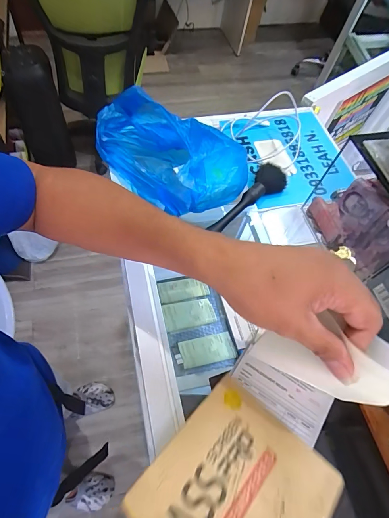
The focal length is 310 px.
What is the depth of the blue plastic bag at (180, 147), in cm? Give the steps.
Opposite edges: (98, 113), (242, 191)
Physical size ≈ 25.5 cm
Size in the image = sqrt((242 - 98)^2 + (191 - 113)^2) = 164 px
Distance = focal length * physical size / size in the image = 310 * 25.5 / 164 = 48.2 cm
